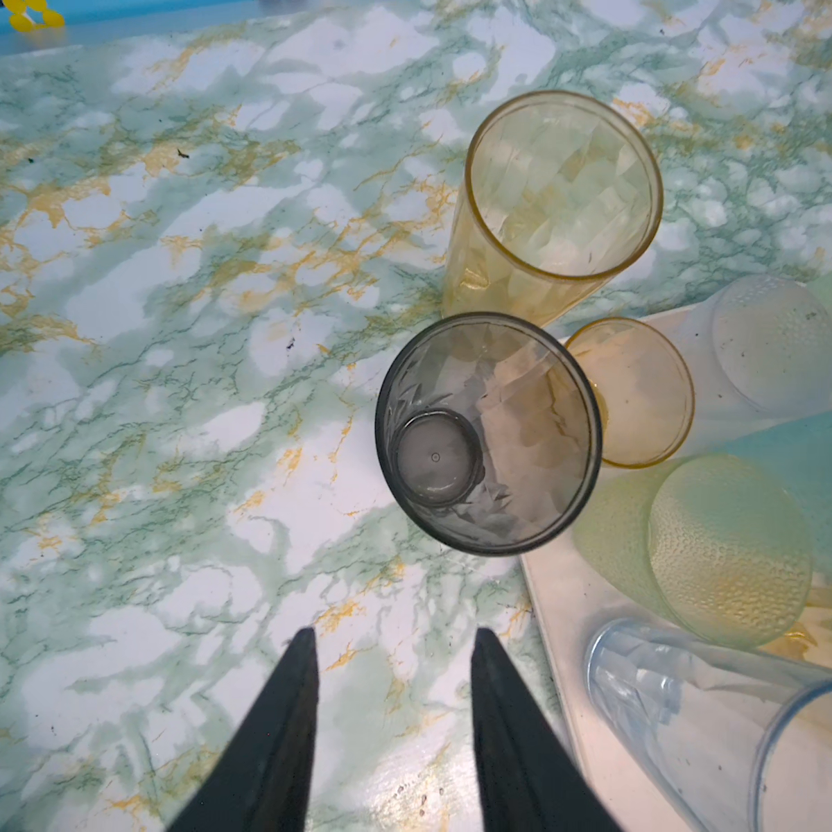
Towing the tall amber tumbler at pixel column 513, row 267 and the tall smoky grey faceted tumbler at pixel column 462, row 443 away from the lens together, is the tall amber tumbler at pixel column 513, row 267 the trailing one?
Yes.

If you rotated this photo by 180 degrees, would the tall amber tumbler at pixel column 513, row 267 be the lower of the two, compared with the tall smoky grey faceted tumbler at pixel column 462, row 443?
Yes.

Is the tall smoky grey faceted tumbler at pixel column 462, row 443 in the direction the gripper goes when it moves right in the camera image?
Yes.

